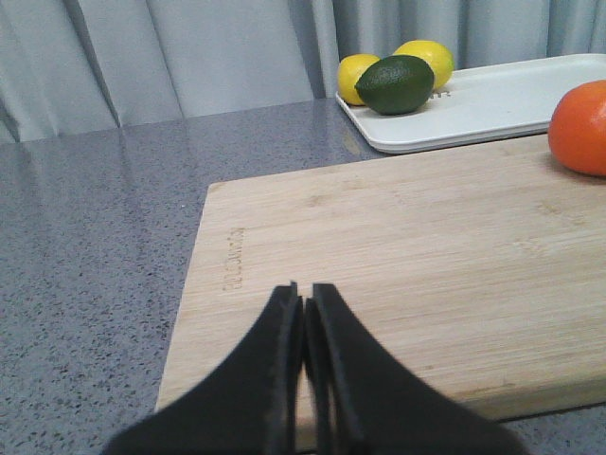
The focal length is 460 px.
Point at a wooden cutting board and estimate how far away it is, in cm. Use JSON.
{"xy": [466, 251], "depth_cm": 24.2}
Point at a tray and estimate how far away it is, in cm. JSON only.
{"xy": [507, 100], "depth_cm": 53.5}
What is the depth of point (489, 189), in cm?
30.6
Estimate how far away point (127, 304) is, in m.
0.27
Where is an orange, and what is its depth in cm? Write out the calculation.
Location: (578, 127)
Opposite edges: (576, 87), (576, 171)
Size in pixels = 171 - 87 = 84 px
Actual size ≈ 5.4 cm
Depth = focal length × actual size / size in pixels = 460 × 5.4 / 84 = 29.6 cm
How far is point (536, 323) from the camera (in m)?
0.19
